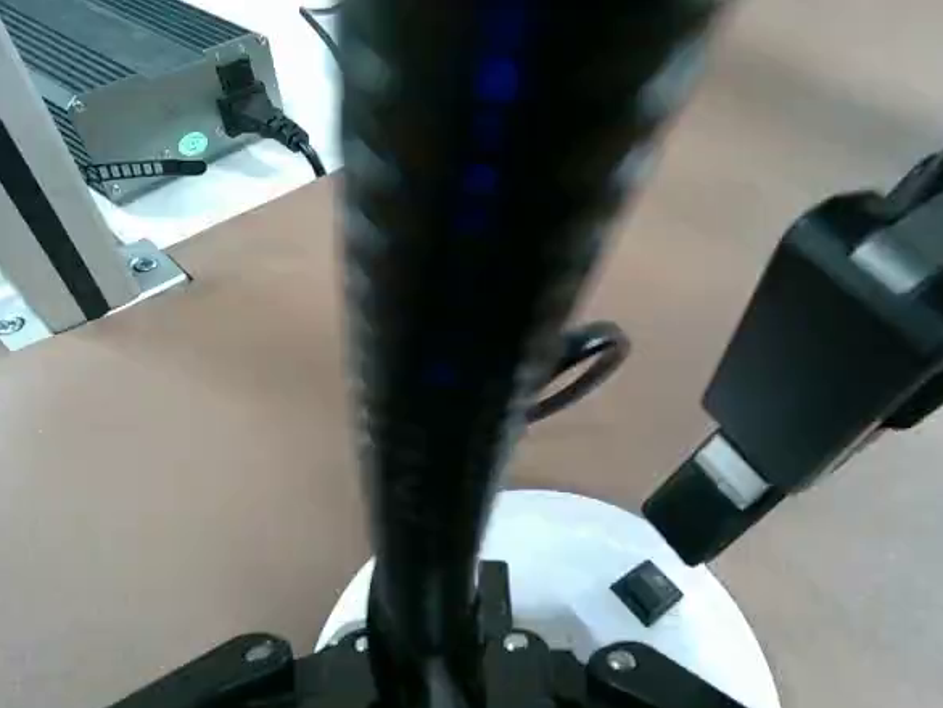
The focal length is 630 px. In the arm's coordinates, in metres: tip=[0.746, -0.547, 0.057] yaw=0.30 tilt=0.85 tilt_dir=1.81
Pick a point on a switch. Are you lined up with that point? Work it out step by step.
Switch: pixel (646, 592)
Going straight down, the gripper lands at: (467, 662)
Offset right in the picture ≈ 0.056 m
Offset up in the picture ≈ 0.018 m
Picture right, in the arm's axes = (cos(yaw), sin(yaw)) = (cos(0.30), sin(0.30)) = (0.955, 0.296)
Picture up, in the arm's axes = (-sin(yaw), cos(yaw)) = (-0.296, 0.955)
Move = offset right * picture right + offset up * picture up = 0.056 * (0.955, 0.296) + 0.018 * (-0.296, 0.955) = (0.048, 0.034) m
Goal = tip + move = (0.746, -0.547) + (0.048, 0.034) = (0.794, -0.513) m
Distance to move = sqrt(0.048^2 + 0.034^2) = 0.059 m
Lined up (within 0.02 m)? 0.059 >= 0.02, so no
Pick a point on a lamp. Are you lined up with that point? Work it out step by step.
Lamp: pixel (546, 552)
Going straight down, the gripper lands at: (467, 662)
Offset right in the picture ≈ 0.025 m
Offset up in the picture ≈ 0.032 m
Picture right, in the arm's axes = (cos(yaw), sin(yaw)) = (cos(0.30), sin(0.30)) = (0.955, 0.296)
Picture up, in the arm's axes = (-sin(yaw), cos(yaw)) = (-0.296, 0.955)
Move = offset right * picture right + offset up * picture up = 0.025 * (0.955, 0.296) + 0.032 * (-0.296, 0.955) = (0.014, 0.038) m
Goal = tip + move = (0.746, -0.547) + (0.014, 0.038) = (0.760, -0.509) m
Distance to move = sqrt(0.014^2 + 0.038^2) = 0.040 m
Lined up (within 0.02 m)? 0.040 >= 0.02, so no
